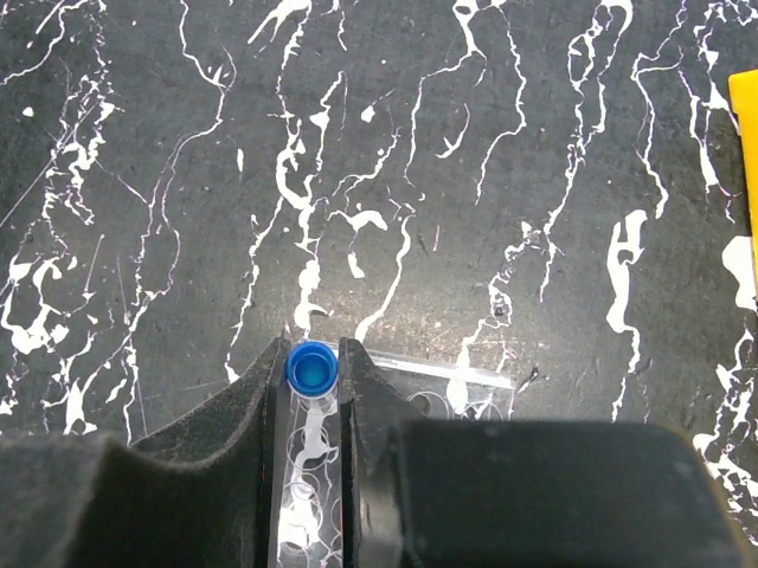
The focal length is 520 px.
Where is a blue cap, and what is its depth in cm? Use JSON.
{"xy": [309, 369], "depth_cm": 12.9}
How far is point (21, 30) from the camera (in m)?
0.239
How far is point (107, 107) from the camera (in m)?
0.232
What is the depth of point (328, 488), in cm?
20.4
